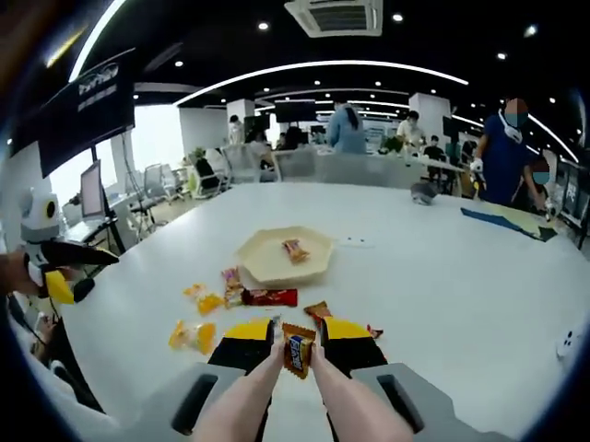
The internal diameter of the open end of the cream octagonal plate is 19.5 cm.
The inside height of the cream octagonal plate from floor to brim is 2.8 cm.
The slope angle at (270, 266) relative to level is 1 degree.
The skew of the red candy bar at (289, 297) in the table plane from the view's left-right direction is 1 degree.
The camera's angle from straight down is 66 degrees.
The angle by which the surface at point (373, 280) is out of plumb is 90 degrees.
